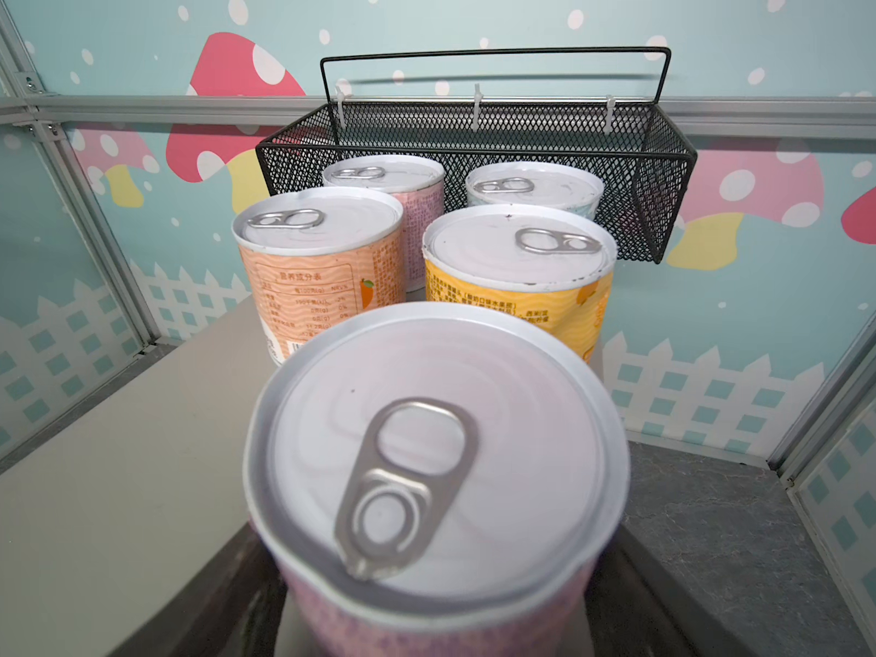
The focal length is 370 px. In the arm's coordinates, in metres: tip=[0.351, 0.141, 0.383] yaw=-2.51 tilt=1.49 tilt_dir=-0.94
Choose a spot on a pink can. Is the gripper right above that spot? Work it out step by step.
Pink can: at (436, 450)
Where the gripper would land: (429, 524)
Gap right in the image ≈ 0.002 m
Gap up in the image ≈ -0.003 m
Image right, in the arm's axes = (cos(yaw), sin(yaw)) = (cos(-2.51), sin(-2.51)) = (-0.807, -0.590)
Image up, in the arm's axes = (-sin(yaw), cos(yaw)) = (0.590, -0.807)
Move = gap right · image right + gap up · image up = 0.002 · (-0.807, -0.590) + (-0.003) · (0.590, -0.807) = (-0.003, 0.001) m
New position = tip + move = (0.351, 0.141) + (-0.003, 0.001) = (0.348, 0.142) m
Distance to move = √((-0.003)² + 0.001²) = 0.003 m
Lined up (within 0.02 m)? 0.003 < 0.02, so yes
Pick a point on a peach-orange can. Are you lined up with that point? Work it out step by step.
Peach-orange can: at (319, 240)
Where the gripper would land: (429, 524)
Gap right in the image ≈ -0.044 m
Gap up in the image ≈ 0.089 m
Image right, in the arm's axes = (cos(yaw), sin(yaw)) = (cos(-2.51), sin(-2.51)) = (-0.807, -0.590)
Image up, in the arm's axes = (-sin(yaw), cos(yaw)) = (0.590, -0.807)
Move = gap right · image right + gap up · image up = -0.044 · (-0.807, -0.590) + 0.089 · (0.590, -0.807) = (0.088, -0.046) m
New position = tip + move = (0.351, 0.141) + (0.088, -0.046) = (0.439, 0.095) m
Distance to move = √(0.088² + (-0.046)²) = 0.099 m
Lined up (within 0.02 m)? 0.099 ≥ 0.02, so no
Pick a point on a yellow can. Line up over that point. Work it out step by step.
Yellow can: at (524, 261)
Where the gripper would land: (429, 524)
Gap right in the image ≈ 0.036 m
Gap up in the image ≈ 0.071 m
Image right, in the arm's axes = (cos(yaw), sin(yaw)) = (cos(-2.51), sin(-2.51)) = (-0.807, -0.590)
Image up, in the arm's axes = (-sin(yaw), cos(yaw)) = (0.590, -0.807)
Move = gap right · image right + gap up · image up = 0.036 · (-0.807, -0.590) + 0.071 · (0.590, -0.807) = (0.013, -0.079) m
New position = tip + move = (0.351, 0.141) + (0.013, -0.079) = (0.364, 0.062) m
Distance to move = √(0.013² + (-0.079)²) = 0.080 m
Lined up to begin with (within 0.02 m)? 0.080 ≥ 0.02, so no
